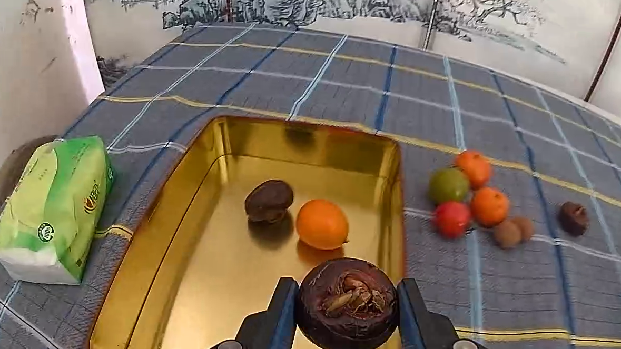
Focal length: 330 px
Operator: open gripper how much for the brown fruit, in millimeters?
Robot: The brown fruit: about 41 millimetres.
Operator: How far away does the orange sit from the point where this was shot, in millimeters?
Robot: Roughly 234 millimetres.
Operator: Jaw opening for the orange, in millimeters?
Robot: 39 millimetres or so.
Operator: Could you work out the distance between the gold tin tray at [181, 268] and the dark brown mangosteen at [345, 307], in millimeters?
Robot: Best guess: 178 millimetres.
